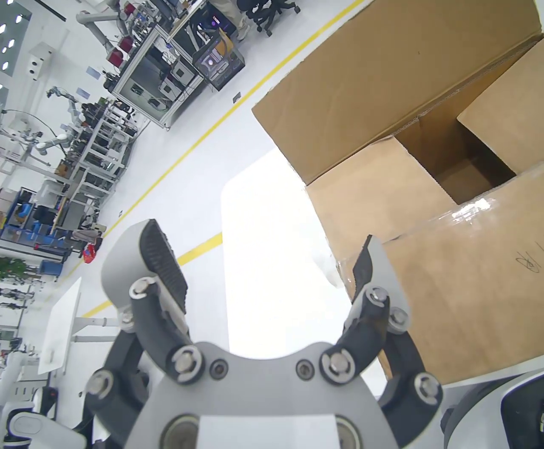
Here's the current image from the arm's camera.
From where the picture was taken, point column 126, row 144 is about 4.452 m away.
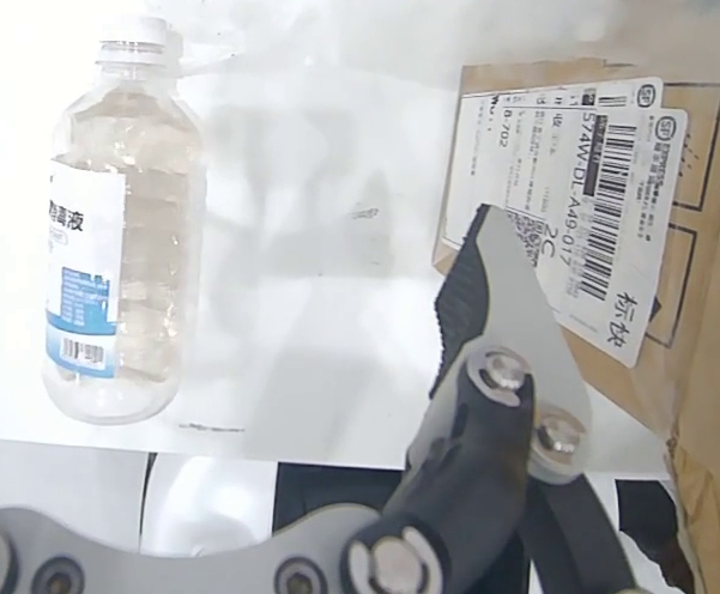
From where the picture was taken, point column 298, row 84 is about 0.281 m away.
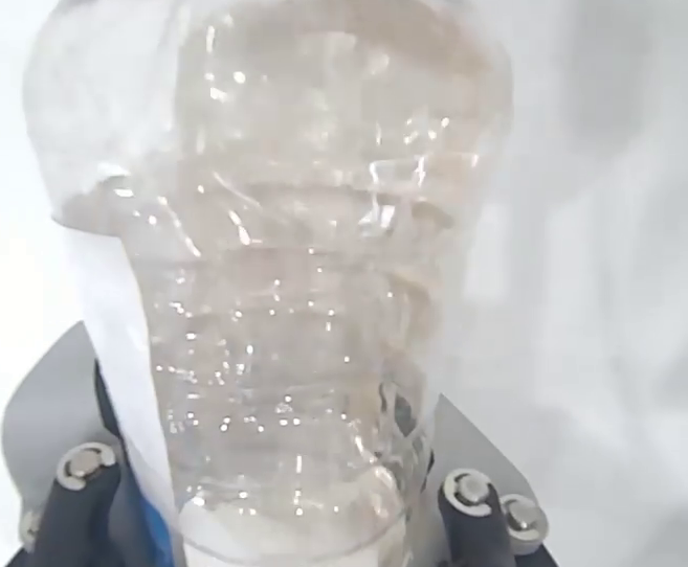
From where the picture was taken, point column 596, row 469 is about 0.143 m away.
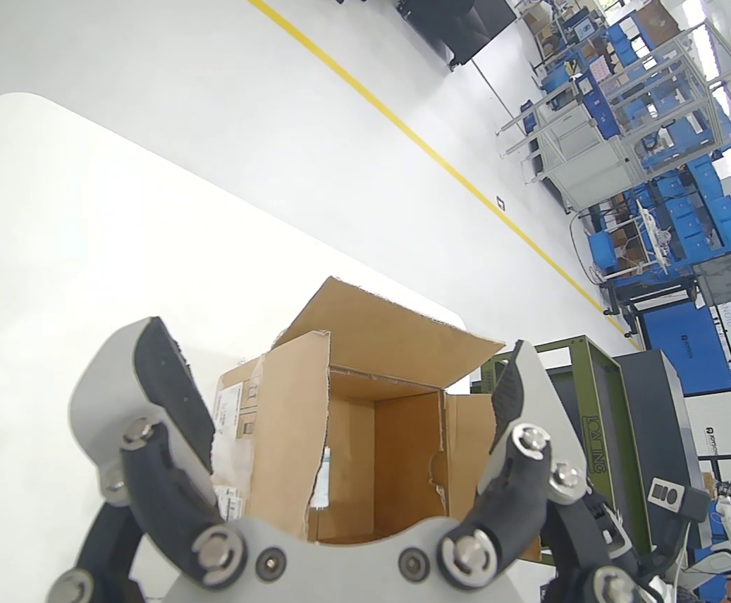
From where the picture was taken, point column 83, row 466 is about 0.332 m away.
